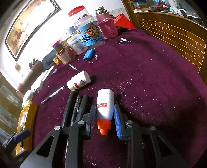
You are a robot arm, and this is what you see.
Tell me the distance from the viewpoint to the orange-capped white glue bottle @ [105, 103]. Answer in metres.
0.111 m
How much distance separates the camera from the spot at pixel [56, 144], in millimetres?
44 mm
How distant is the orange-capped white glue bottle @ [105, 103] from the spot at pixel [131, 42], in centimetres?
24.7 cm
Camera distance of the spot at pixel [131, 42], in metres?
0.242 m
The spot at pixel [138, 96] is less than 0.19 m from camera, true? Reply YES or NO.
YES
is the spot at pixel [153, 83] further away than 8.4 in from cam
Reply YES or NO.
NO
